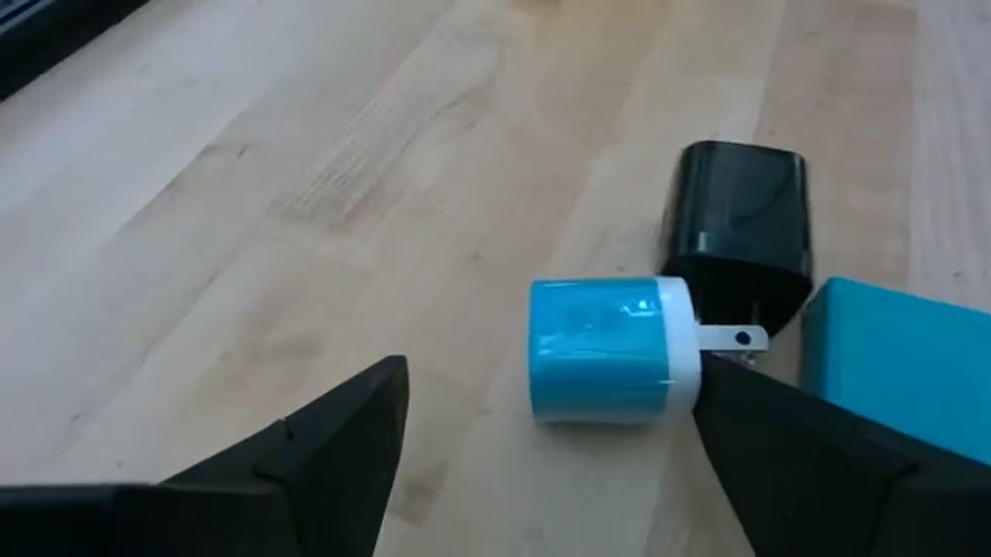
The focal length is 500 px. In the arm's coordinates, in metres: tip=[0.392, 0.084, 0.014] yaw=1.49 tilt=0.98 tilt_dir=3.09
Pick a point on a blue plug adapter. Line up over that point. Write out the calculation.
Blue plug adapter: at (609, 348)
Where the gripper would land: (545, 371)
Offset right in the image ≈ 0.012 m
Offset up in the image ≈ 0.001 m
Image right, in the arm's axes = (cos(yaw), sin(yaw)) = (cos(1.49), sin(1.49)) = (0.081, 0.997)
Image up, in the arm's axes = (-sin(yaw), cos(yaw)) = (-0.997, 0.081)
Move = offset right × image right + offset up × image up = 0.012 × (0.081, 0.997) + 0.001 × (-0.997, 0.081) = (0.000, 0.012) m
Target = tip + move = (0.392, 0.084) + (0.000, 0.012) = (0.392, 0.096) m
Length of the move = √(0.000² + 0.012²) = 0.012 m
Lined up already (within 0.02 m)? 0.012 < 0.02, so yes
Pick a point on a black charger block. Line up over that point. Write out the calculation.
Black charger block: at (737, 232)
Where the gripper would land: (545, 371)
Offset right in the image ≈ 0.044 m
Offset up in the image ≈ 0.027 m
Image right, in the arm's axes = (cos(yaw), sin(yaw)) = (cos(1.49), sin(1.49)) = (0.081, 0.997)
Image up, in the arm's axes = (-sin(yaw), cos(yaw)) = (-0.997, 0.081)
Move = offset right × image right + offset up × image up = 0.044 × (0.081, 0.997) + 0.027 × (-0.997, 0.081) = (-0.023, 0.046) m
Target = tip + move = (0.392, 0.084) + (-0.023, 0.046) = (0.369, 0.130) m
Length of the move = √((-0.023)² + 0.046²) = 0.051 m
Lined up already (within 0.02 m)? 0.051 ≥ 0.02, so no
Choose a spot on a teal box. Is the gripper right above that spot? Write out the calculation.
Teal box: at (889, 351)
Where the gripper would land: (545, 371)
Offset right in the image ≈ 0.075 m
Offset up in the image ≈ 0.003 m
Image right, in the arm's axes = (cos(yaw), sin(yaw)) = (cos(1.49), sin(1.49)) = (0.081, 0.997)
Image up, in the arm's axes = (-sin(yaw), cos(yaw)) = (-0.997, 0.081)
Move = offset right × image right + offset up × image up = 0.075 × (0.081, 0.997) + 0.003 × (-0.997, 0.081) = (0.003, 0.075) m
Target = tip + move = (0.392, 0.084) + (0.003, 0.075) = (0.395, 0.159) m
Length of the move = √(0.003² + 0.075²) = 0.075 m
Lined up (within 0.02 m)? 0.075 ≥ 0.02, so no
